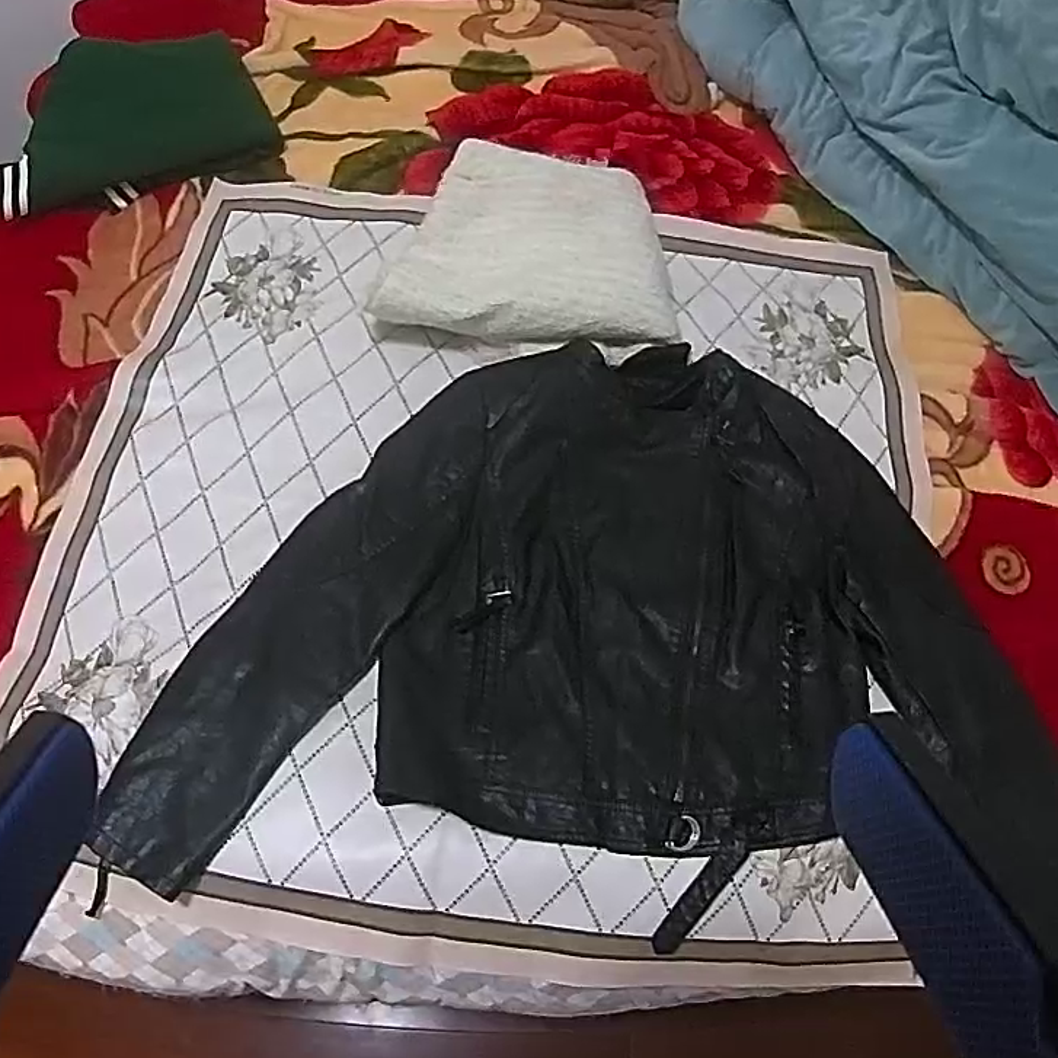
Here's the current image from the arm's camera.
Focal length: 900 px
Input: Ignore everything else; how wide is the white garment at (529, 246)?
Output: About 10.5 inches.
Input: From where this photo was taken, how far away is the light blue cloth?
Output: About 34.4 inches.
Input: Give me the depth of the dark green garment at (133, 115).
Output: About 42.7 inches.
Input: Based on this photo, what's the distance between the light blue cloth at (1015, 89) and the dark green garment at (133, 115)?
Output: About 44.7 inches.
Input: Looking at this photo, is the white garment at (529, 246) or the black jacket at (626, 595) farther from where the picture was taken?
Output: The white garment.
